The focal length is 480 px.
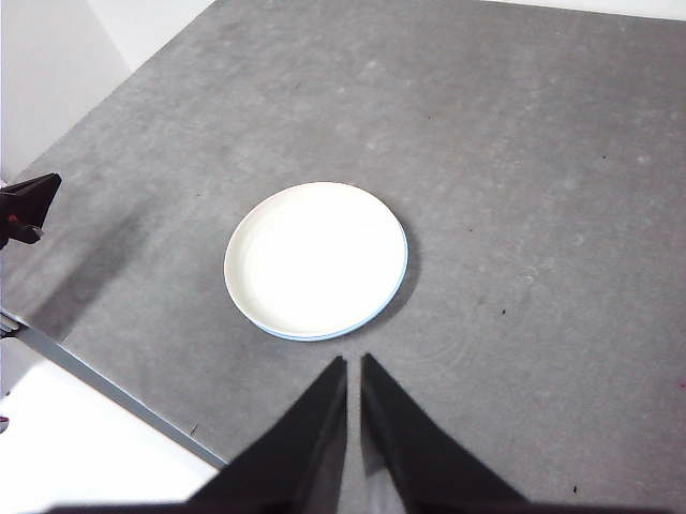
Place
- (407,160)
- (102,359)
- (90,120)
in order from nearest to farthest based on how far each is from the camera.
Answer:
(102,359)
(407,160)
(90,120)

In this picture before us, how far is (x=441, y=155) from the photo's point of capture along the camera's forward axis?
621 millimetres

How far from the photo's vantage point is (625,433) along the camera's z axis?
40.4 cm

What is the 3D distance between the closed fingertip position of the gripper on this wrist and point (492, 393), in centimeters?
35.6

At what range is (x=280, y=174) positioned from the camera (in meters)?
0.662

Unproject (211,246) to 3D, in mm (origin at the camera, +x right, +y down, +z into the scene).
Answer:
(-177, -11, 612)

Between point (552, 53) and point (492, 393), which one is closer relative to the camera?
point (492, 393)

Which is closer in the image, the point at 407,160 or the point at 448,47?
the point at 407,160

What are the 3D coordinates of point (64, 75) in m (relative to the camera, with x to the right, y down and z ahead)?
(-0.794, -0.499, 1.342)

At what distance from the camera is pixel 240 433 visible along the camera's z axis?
0.471 m

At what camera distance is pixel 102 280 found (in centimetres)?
61.5

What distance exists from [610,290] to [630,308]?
24 millimetres

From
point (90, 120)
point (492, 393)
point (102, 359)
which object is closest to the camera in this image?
point (492, 393)

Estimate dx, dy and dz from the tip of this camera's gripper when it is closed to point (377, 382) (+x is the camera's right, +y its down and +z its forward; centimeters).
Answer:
(0.5, -0.2, -1.9)

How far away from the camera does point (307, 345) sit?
0.509 m

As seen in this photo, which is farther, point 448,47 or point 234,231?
point 448,47

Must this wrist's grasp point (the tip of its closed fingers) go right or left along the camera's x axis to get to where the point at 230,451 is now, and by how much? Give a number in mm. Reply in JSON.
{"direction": "left", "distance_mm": 116}

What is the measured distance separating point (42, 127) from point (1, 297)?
0.921 metres

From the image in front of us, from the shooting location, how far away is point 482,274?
0.512 metres

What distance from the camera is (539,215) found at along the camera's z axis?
53.9 centimetres

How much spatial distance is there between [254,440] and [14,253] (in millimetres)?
466

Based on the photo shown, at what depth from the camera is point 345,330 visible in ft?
1.606

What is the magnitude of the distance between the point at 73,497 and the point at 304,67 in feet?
2.147

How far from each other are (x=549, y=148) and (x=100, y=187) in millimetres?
624

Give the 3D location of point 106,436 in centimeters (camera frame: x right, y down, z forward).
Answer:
(-25.0, 18.5, 49.5)

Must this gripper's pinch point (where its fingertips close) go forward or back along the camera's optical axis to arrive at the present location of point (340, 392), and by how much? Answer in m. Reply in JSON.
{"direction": "back", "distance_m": 0.022}

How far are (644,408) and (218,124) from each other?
2.148 feet
